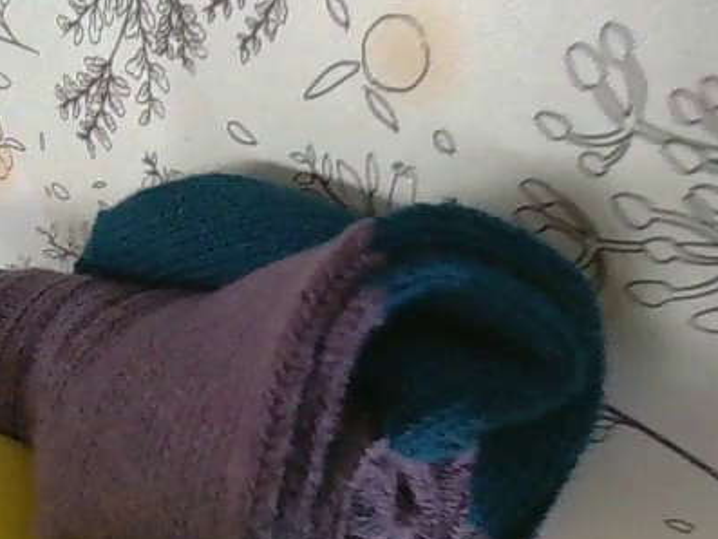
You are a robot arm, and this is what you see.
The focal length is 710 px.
Measured in 3D, the distance from the purple-and-teal sock at (261, 427) to the surface at (637, 221) is 4.4 centimeters.
From the surface at (501, 94) to the surface at (192, 364) it is 4.5 centimeters.
In camera coordinates, the purple-and-teal sock at (261, 427) has a depth of 6.5 centimeters.
The straight-line distance between the surface at (568, 483) and the surface at (655, 447) is 1.3 centimeters.
In camera coordinates, the surface at (655, 447) has a depth of 8.2 centimeters.
The range from the camera to the surface at (637, 221) is 7.6 centimeters.
The z-distance from the camera to the surface at (568, 483) is 9.0 centimeters.
